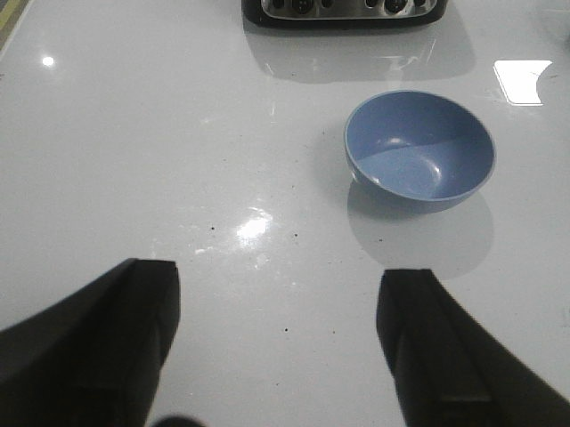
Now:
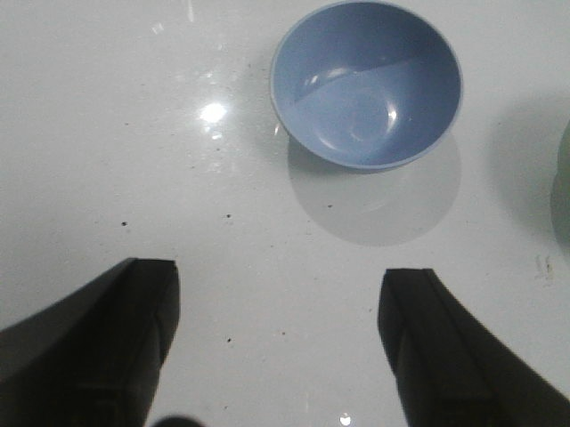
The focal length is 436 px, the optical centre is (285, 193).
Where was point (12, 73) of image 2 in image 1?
[144, 119]
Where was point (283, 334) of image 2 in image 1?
[331, 336]
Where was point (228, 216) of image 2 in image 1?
[295, 235]
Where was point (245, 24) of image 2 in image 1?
[323, 106]
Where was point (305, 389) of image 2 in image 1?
[346, 387]
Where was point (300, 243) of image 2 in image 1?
[352, 266]
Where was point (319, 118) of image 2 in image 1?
[375, 175]
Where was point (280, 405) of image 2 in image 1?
[323, 397]
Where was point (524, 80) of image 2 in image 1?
[549, 169]
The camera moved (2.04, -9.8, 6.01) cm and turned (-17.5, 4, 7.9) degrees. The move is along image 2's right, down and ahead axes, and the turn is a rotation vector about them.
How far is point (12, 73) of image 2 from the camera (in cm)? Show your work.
Match in image 1: (144, 119)
Lens distortion: small
With the camera's turn undone = (144, 119) rotated by (17.5, -4, -7.9) degrees = (73, -8)
Parallax in y = -8 - 73 = -81 px
Pixels from centre = -8 - 193 = -201 px
Depth = (focal length · move down - pixels from centre · move ahead) / parallax = (436 · (-9.8) - (-201) · 6.01) / (-81) = (-4272.8 - (-1208.01)) / (-81) = -3064.79 / (-81) = 37.8 cm
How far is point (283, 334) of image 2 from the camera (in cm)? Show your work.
Match in image 1: (331, 336)
Lens distortion: small
With the camera's turn undone = (331, 336) rotated by (17.5, -4, -7.9) degrees = (308, 193)
Parallax in y = 193 - 334 = -141 px
Pixels from centre = 193 - 193 = 0 px
Depth = (focal length · move down - pixels from centre · move ahead) / parallax = (436 · (-9.8) - 0 · 6.01) / (-141) = (-4272.8 - 0) / (-141) = -4272.8 / (-141) = 30.3 cm
